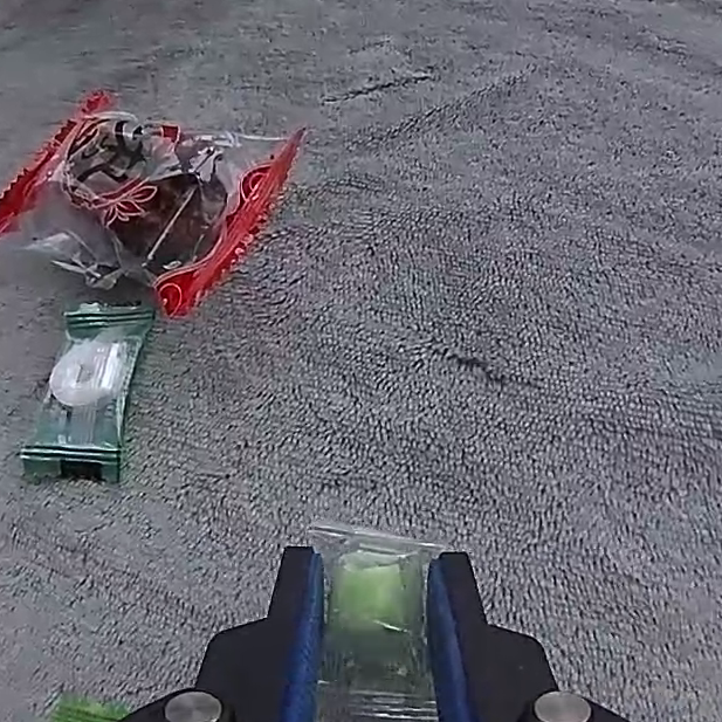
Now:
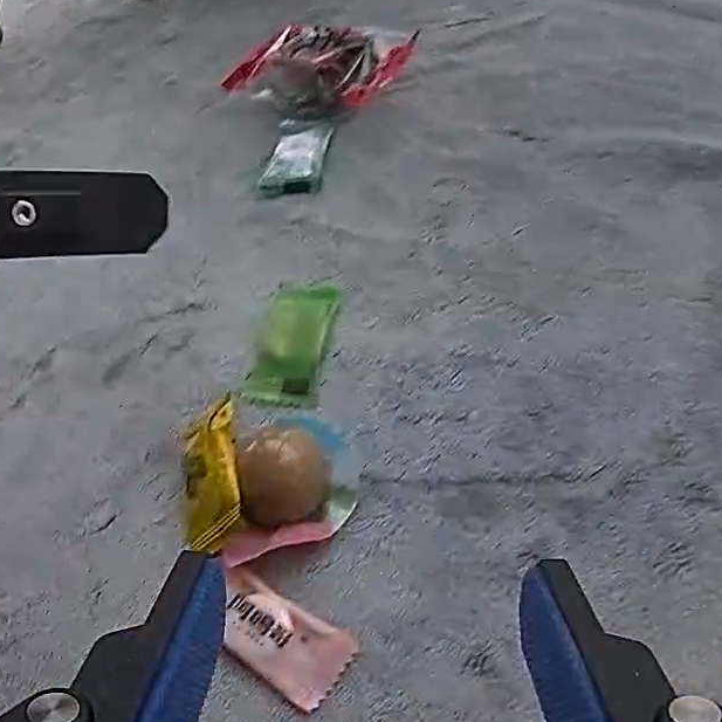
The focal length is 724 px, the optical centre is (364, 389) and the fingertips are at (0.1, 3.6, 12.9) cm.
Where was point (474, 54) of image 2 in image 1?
[398, 164]
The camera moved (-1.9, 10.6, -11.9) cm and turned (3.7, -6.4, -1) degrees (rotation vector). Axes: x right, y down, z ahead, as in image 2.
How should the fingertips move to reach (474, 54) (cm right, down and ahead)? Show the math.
Match in image 1: (398, 164)
Lens distortion: too large to triangulate
Estimated depth ≈ 30.8 cm
Right of the camera ≈ 5.1 cm
Down from the camera ≈ -15.6 cm
From the fingertips = (right, down, depth) - fingertips = (5.1, -15.6, 30.8) - (0.1, 3.6, 12.9) = (5.0, -19.2, 17.9) cm
Would the fingertips close on that exact spot? no
